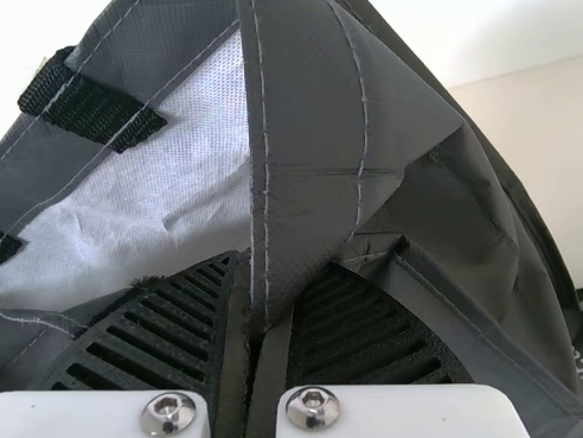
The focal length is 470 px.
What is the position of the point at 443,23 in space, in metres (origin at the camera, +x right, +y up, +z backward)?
(0.148, 0.190, -0.454)

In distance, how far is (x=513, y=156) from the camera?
0.46 metres

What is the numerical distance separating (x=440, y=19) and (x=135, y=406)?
47.2 cm

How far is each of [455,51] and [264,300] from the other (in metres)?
0.47

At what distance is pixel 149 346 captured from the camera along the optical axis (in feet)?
0.27

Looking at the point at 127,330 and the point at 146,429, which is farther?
the point at 127,330

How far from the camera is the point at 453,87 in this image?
0.55 m

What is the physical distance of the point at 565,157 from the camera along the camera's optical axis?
0.42 meters

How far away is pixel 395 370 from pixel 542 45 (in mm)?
466

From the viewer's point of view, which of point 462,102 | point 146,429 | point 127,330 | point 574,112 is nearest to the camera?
point 146,429

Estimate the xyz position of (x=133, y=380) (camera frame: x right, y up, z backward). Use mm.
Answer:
(-26, -26, -75)

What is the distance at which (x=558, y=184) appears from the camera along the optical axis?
1.352 ft

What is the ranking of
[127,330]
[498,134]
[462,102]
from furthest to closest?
1. [462,102]
2. [498,134]
3. [127,330]

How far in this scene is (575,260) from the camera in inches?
14.88

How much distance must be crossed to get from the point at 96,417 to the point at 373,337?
0.05 metres

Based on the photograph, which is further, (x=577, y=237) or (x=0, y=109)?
(x=0, y=109)

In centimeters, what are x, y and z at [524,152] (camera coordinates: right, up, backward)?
(22.7, 6.4, -44.8)

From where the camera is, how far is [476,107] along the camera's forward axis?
20.16 inches

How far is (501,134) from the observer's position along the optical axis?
47.5 cm

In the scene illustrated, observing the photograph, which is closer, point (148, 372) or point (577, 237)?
point (148, 372)

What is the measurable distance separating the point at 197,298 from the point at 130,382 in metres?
0.03

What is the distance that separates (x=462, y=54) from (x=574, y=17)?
11.0cm

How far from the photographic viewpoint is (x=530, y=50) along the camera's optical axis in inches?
17.85
